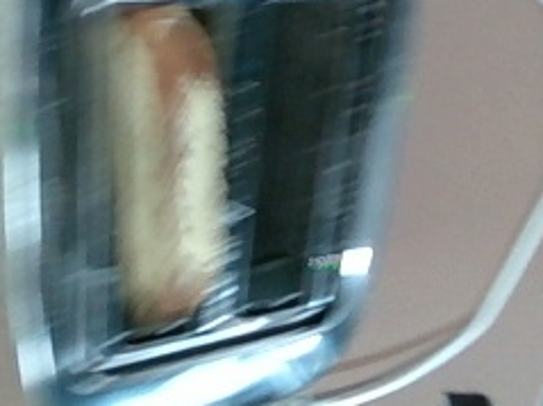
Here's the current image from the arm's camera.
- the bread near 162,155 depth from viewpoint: 30.1 centimeters
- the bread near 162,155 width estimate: 3.9 centimeters
